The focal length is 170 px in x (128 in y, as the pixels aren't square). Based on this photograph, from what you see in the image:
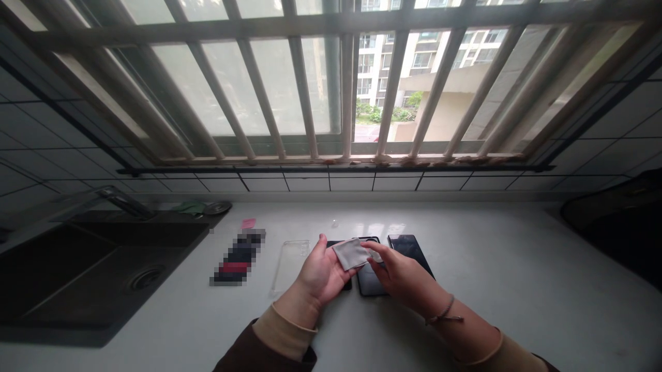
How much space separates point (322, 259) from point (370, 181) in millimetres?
362

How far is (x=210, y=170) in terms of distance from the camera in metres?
0.56

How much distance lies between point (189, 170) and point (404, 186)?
0.74 meters

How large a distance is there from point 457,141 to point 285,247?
2.020 feet

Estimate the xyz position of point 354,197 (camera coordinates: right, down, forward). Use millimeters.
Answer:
(68, 52, 603)

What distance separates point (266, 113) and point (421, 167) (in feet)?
1.57

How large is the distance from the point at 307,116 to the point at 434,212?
0.54 metres

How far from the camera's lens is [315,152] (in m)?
0.51

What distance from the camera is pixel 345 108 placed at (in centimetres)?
40.8

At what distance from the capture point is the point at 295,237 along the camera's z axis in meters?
0.48

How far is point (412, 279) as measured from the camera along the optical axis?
0.28m

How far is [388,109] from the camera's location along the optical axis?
40.6 centimetres

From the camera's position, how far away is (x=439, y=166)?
1.663 ft

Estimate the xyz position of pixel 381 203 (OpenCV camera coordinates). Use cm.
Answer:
(16.3, 7.9, 59.3)

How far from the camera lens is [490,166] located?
1.653 ft

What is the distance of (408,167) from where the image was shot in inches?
20.20

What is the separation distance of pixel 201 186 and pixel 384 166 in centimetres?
65.9

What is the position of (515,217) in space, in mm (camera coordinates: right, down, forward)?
(550, 126, 508)
